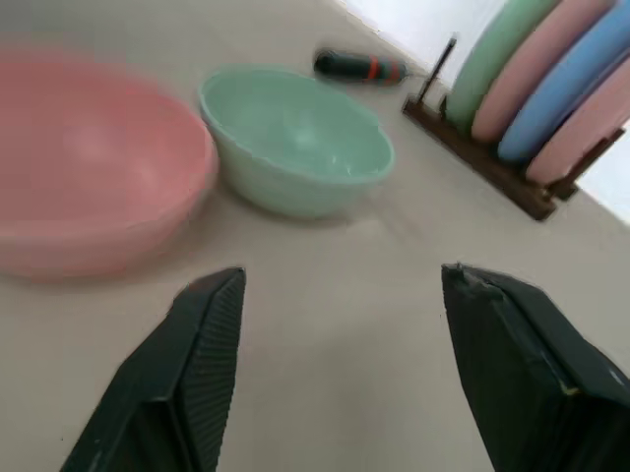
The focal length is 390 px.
So how far away from us is the green bowl in this picture, in millimetres?
Answer:
I'd estimate 316 mm.
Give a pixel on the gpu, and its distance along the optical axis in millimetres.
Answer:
This photo doesn't show any gpu.
